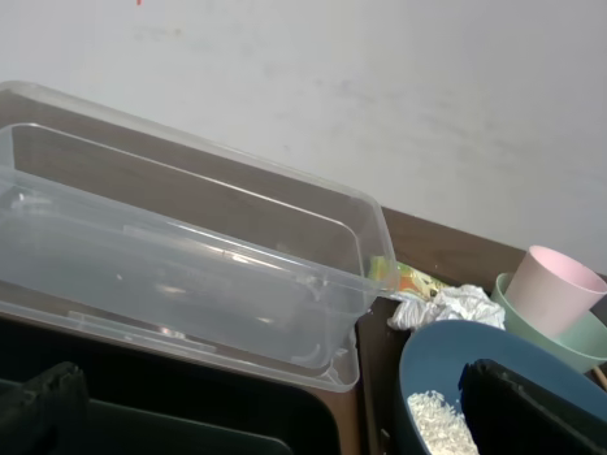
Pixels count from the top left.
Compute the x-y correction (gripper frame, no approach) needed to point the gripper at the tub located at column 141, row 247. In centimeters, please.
It's 8.2 cm left and 5.2 cm down in the gripper's frame.
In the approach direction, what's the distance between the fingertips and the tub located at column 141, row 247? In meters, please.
0.164 m from the fingertips.
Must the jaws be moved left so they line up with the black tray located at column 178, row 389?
yes
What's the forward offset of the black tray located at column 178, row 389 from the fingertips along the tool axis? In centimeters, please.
Around 11.3 cm forward.
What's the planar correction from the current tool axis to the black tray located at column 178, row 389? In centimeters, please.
Move 5.5 cm left and 12.0 cm down.
